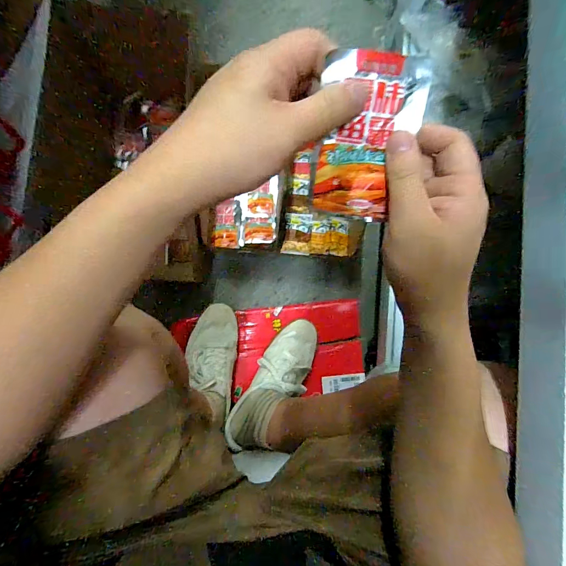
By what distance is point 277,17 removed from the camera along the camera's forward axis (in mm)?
802

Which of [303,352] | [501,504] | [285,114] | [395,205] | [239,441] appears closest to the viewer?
[285,114]

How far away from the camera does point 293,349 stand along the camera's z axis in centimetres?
65.2

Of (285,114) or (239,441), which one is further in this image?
(239,441)

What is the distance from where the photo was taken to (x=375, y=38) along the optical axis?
2.596ft

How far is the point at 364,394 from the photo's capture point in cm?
41.2

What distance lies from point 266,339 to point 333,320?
0.481ft

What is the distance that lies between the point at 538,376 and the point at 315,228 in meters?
0.48

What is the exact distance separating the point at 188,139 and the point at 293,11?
0.83m

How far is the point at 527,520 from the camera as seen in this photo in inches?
10.65

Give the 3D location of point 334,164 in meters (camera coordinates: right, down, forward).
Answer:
(0.035, -0.081, 0.229)

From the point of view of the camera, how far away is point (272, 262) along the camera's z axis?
27.50 inches

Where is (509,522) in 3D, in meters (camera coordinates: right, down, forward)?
(0.181, 0.192, 0.268)

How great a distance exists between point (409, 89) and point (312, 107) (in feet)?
0.22

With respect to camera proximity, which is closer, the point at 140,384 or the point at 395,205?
the point at 395,205

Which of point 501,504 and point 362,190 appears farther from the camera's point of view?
point 501,504

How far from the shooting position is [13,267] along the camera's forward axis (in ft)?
0.63

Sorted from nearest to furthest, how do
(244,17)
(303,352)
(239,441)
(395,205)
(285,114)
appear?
(285,114)
(395,205)
(239,441)
(303,352)
(244,17)

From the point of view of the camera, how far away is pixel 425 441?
317 millimetres

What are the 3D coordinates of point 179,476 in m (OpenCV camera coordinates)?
(-0.099, 0.185, 0.320)

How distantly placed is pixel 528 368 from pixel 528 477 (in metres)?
0.09

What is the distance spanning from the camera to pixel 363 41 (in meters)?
0.79

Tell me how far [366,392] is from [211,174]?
32.6 cm
